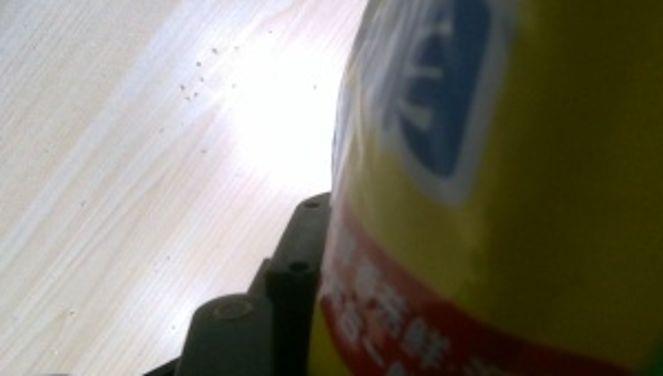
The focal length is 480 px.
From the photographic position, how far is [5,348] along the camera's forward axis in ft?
0.897

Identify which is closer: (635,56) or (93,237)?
(635,56)

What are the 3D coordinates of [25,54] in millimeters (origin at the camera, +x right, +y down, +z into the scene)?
(-110, -48, 187)

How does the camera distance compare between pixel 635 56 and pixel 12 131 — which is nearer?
pixel 635 56

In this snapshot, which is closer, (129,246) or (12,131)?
(12,131)

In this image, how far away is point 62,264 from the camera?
268 mm

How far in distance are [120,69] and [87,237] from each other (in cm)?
10.0

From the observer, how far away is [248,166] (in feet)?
1.158

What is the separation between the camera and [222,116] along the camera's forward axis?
294 mm

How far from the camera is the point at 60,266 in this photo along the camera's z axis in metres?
0.267

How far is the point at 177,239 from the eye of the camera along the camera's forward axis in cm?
34.0

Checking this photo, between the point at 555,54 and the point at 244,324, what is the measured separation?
0.191 ft

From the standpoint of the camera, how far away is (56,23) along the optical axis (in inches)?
7.39

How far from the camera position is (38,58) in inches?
7.54

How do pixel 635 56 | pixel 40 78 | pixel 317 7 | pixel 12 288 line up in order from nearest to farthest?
pixel 635 56 < pixel 40 78 < pixel 12 288 < pixel 317 7

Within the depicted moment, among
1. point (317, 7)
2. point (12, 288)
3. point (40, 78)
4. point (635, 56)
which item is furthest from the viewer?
point (317, 7)

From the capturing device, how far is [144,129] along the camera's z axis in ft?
0.833

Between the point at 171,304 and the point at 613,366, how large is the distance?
1.243 feet

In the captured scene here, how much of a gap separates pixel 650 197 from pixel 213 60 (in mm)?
244

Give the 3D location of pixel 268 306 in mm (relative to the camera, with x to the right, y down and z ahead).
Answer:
(-10, 20, 81)

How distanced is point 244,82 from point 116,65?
0.085 metres

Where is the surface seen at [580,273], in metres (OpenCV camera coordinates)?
(0.027, 0.009, 0.048)

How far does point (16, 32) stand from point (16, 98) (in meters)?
0.026
